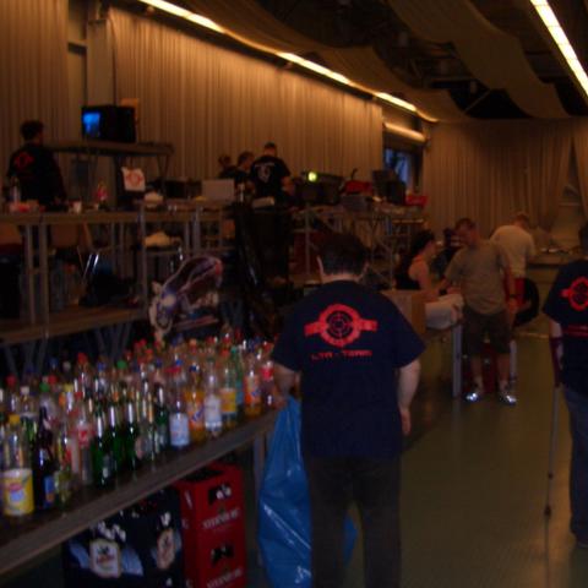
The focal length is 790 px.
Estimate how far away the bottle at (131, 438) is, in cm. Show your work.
Opposite edges: (129, 399), (134, 469)
True size ≈ 27.0 cm
Size in pixels = √((134 − 129)² + (469 − 399)²) = 70 px
Depth = focal length × true size ÷ size in pixels = 790 × 27.0 ÷ 70 = 304.7 cm
